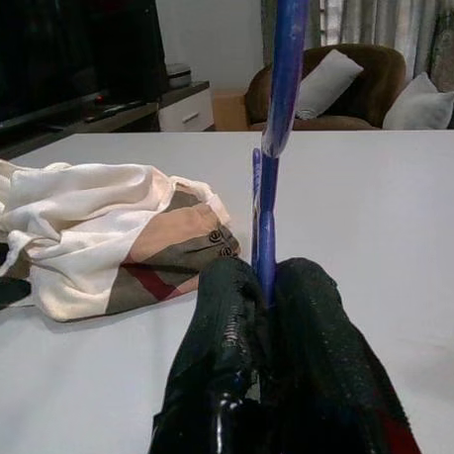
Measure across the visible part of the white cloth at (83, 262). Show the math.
Physical size ≈ 12.7 cm
Opposite edges: (79, 316), (92, 164)
Size in the image = √((92 - 79)² + (316 - 164)²) = 153 px
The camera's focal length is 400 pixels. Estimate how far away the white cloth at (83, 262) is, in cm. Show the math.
Depth = focal length · physical size / size in the image = 400 · 12.7 / 153 = 33.2 cm
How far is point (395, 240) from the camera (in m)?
0.36
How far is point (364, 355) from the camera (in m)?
0.06
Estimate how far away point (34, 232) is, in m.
0.33
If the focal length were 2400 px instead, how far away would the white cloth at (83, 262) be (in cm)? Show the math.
Depth = focal length · physical size / size in the image = 2400 · 12.7 / 153 = 199.2 cm
